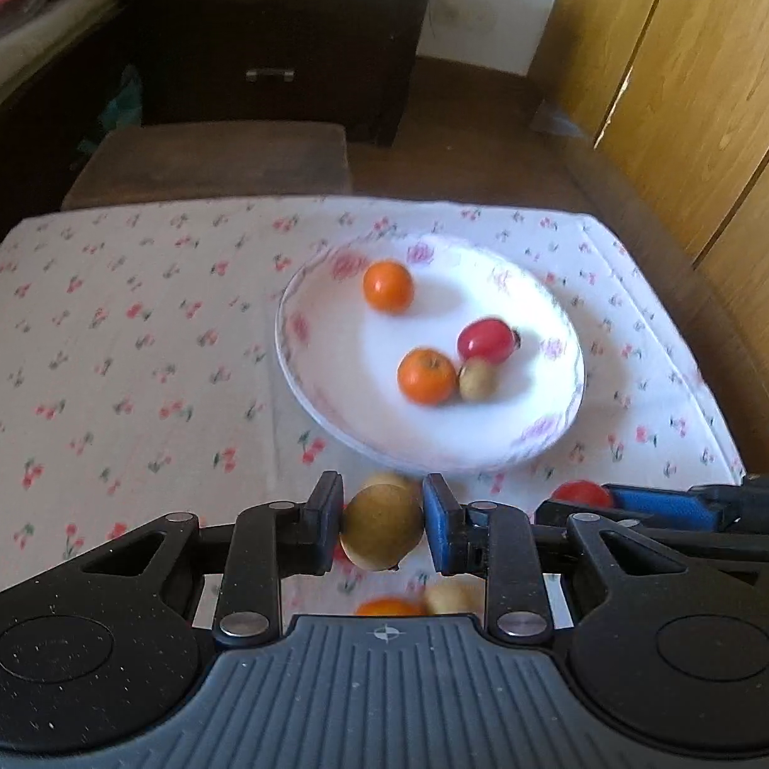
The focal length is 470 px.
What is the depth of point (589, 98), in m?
0.918
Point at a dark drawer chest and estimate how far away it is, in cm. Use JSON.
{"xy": [238, 34], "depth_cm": 67.1}
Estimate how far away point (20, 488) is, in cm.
19.4
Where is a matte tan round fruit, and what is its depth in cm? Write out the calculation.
Position in the image: (381, 520)
Endpoints: (352, 498), (407, 553)
Apparent size = sqrt((407 - 352)^2 + (553 - 498)^2) = 78 px
Actual size ≈ 2.4 cm
Distance from the camera = focal length * actual size / apparent size = 470 * 2.4 / 78 = 14.5 cm
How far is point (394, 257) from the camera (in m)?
0.325
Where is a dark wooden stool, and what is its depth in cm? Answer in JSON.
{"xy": [224, 159], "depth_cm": 40.4}
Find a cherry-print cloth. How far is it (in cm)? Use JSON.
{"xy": [105, 386], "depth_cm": 24.6}
